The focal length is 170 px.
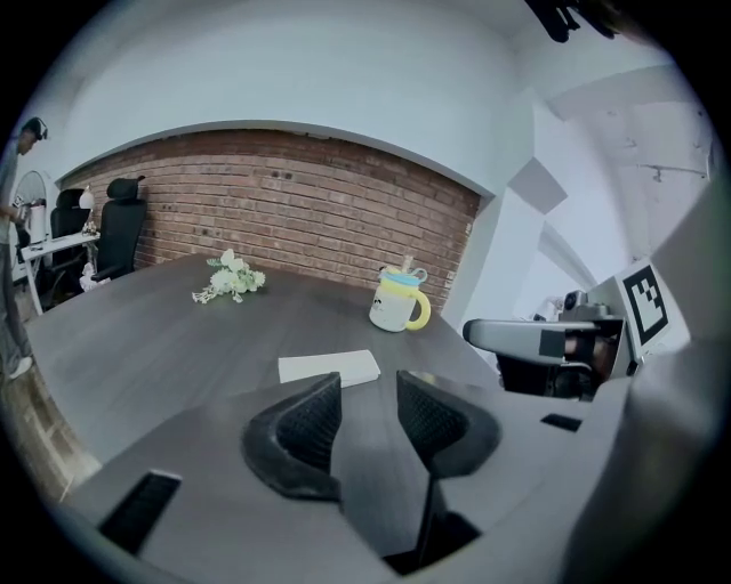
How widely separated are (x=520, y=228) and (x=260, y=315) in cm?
124.0

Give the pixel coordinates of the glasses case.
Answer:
[328, 366]

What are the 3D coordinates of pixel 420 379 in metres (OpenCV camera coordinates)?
(0.033, 0.054, 0.095)

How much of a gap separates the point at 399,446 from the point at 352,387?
4.59 inches

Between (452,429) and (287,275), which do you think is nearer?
(452,429)

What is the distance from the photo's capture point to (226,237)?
762 millimetres

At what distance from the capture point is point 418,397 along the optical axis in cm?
8.4

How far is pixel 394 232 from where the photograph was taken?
2.870 ft

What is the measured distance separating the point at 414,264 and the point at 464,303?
364 mm

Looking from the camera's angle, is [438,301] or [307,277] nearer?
[307,277]

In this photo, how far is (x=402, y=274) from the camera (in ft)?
1.457

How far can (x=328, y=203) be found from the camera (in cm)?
78.7

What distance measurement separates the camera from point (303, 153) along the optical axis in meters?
0.684

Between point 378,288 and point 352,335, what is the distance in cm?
15.5

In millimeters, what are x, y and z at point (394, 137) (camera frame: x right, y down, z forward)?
(122, -675, 600)

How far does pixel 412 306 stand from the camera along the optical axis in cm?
46.4

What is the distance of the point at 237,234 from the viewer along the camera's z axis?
0.767m

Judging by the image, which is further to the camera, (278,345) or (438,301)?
(438,301)
